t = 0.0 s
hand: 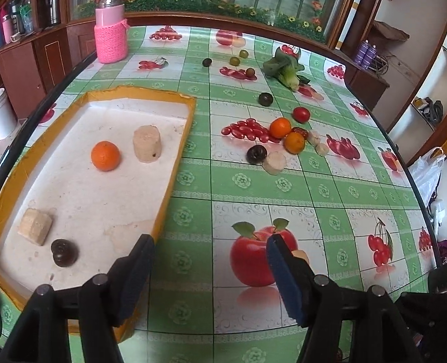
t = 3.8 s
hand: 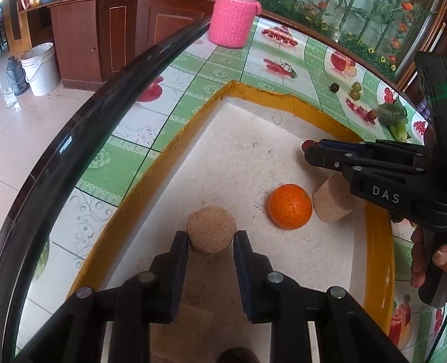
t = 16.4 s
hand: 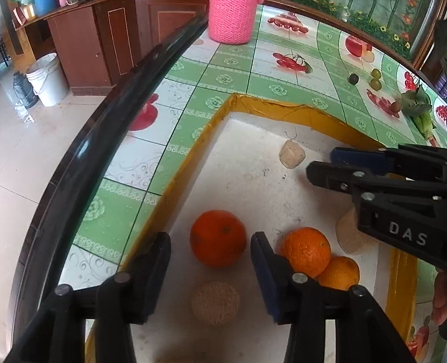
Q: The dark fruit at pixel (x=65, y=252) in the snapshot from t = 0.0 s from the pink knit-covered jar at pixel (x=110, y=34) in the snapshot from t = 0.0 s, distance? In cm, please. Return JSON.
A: {"value_cm": 44.0}
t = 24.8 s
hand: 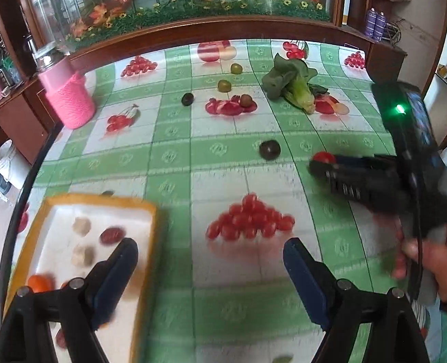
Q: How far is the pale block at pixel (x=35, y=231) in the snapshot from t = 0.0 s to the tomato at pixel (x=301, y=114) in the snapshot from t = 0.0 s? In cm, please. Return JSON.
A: {"value_cm": 42.1}
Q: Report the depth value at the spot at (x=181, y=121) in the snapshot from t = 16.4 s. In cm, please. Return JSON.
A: {"value_cm": 19.4}
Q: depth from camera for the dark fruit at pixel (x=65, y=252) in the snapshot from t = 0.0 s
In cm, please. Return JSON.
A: {"value_cm": 14.2}
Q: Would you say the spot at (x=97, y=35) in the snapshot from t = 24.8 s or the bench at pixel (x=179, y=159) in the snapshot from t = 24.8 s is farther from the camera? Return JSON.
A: {"value": "spot at (x=97, y=35) in the snapshot from t = 24.8 s"}
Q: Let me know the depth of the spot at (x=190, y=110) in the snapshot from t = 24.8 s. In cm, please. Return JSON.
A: {"value_cm": 34.0}
